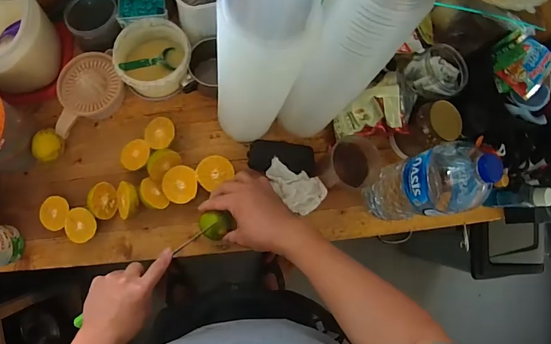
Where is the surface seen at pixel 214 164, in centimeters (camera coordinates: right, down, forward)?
(-9.5, -1.3, 60.5)

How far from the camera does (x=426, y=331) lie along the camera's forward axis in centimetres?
38.2

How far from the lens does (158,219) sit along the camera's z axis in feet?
1.967

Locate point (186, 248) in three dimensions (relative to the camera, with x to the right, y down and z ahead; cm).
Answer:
(-14.8, 12.8, 62.4)

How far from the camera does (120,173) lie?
617mm

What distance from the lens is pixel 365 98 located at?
1.882 ft

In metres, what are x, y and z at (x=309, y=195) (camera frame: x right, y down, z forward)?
(0.054, 0.037, 0.613)

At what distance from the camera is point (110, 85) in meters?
0.570

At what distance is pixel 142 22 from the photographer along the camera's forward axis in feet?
1.798

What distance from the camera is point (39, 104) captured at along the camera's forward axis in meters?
0.598

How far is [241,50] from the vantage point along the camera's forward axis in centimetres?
35.7

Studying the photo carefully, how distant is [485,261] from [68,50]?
3.799 ft

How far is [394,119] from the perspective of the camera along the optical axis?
568mm
